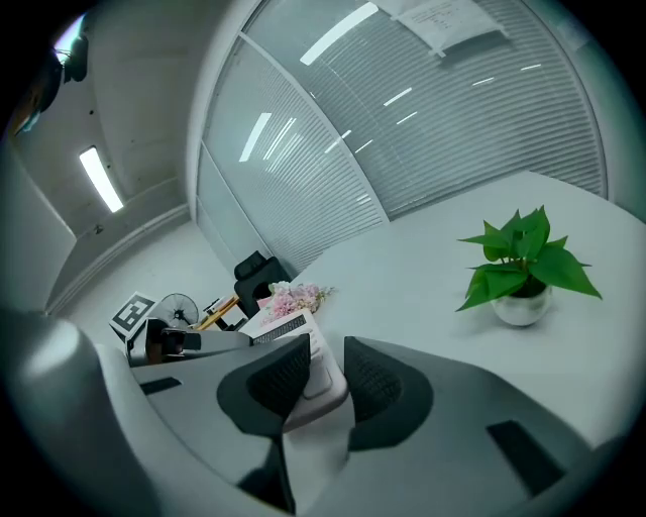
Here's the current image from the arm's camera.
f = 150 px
- real distance pixel column 262, row 305 to pixel column 278, row 233: 60cm
- pixel column 223, row 219 range from camera: 176cm
- pixel column 374, row 189 distance from viewpoint: 66cm
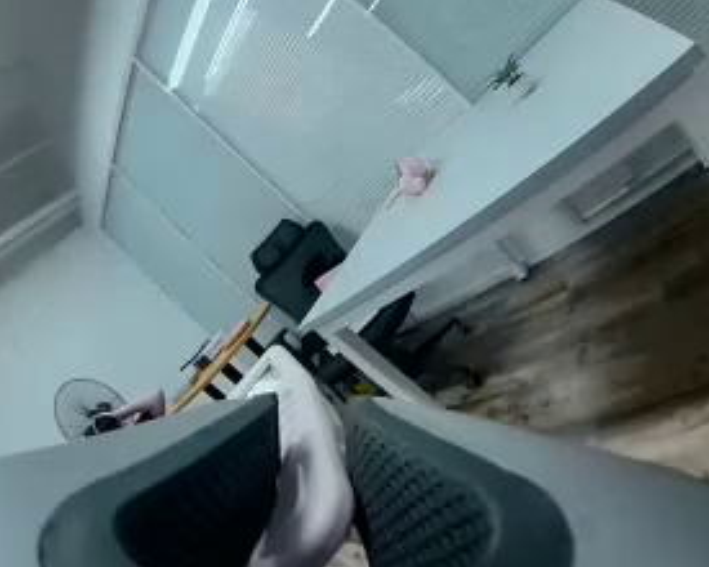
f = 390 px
- real distance pixel column 68, row 217 to pixel column 563, row 421: 446cm
- pixel column 99, row 137 range from camera: 257cm
- pixel column 34, row 295 distance from viewpoint: 315cm
